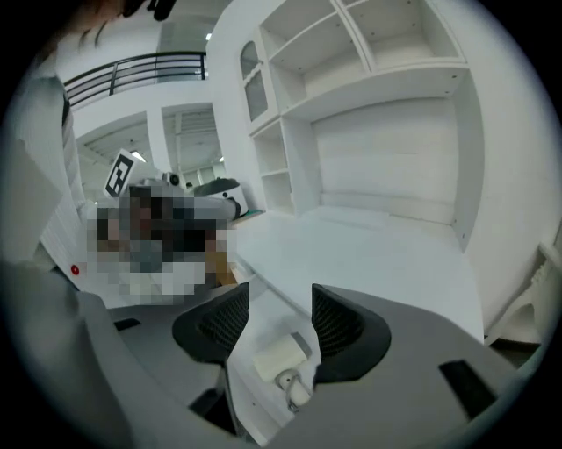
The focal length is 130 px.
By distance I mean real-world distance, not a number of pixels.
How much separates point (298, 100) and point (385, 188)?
617 millimetres

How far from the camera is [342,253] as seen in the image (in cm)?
36.6

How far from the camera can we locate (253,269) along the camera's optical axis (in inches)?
15.48

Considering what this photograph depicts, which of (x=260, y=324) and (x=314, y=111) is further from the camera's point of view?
(x=314, y=111)

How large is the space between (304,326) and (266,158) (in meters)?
0.873

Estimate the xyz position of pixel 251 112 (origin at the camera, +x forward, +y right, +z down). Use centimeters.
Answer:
(61.9, -17.1, -63.1)

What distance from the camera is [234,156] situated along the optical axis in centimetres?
151.9

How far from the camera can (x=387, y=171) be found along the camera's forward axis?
0.477 metres

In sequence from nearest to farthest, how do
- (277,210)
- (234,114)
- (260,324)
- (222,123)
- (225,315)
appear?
(225,315), (260,324), (277,210), (234,114), (222,123)

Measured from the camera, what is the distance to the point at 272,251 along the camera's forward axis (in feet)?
1.490

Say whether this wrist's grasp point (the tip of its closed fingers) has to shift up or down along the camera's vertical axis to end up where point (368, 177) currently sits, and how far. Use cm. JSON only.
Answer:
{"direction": "up", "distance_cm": 27.3}

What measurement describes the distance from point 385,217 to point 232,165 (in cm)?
179.0

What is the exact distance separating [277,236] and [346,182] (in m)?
0.466

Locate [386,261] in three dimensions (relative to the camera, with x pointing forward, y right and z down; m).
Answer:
(0.291, 0.280, 0.103)

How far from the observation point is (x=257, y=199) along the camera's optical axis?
4.756ft

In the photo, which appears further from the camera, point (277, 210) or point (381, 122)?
point (277, 210)

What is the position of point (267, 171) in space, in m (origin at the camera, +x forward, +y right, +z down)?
(0.822, -0.091, -0.335)

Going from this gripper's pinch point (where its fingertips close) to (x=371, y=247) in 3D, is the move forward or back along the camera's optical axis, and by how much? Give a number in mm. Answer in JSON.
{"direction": "forward", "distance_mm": 251}

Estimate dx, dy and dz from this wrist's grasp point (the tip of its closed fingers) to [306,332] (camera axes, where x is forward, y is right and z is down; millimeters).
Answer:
(185, 75, 241)

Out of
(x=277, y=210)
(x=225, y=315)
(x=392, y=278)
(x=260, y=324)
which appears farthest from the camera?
(x=277, y=210)

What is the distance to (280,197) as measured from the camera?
36.75 inches

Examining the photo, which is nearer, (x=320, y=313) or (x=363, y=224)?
(x=320, y=313)

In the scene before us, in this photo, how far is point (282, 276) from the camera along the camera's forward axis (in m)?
0.332

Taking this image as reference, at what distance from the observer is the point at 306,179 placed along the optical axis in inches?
26.75

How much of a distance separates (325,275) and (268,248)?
232 mm

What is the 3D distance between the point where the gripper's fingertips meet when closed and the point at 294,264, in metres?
0.275

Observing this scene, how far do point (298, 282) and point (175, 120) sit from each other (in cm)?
307.8
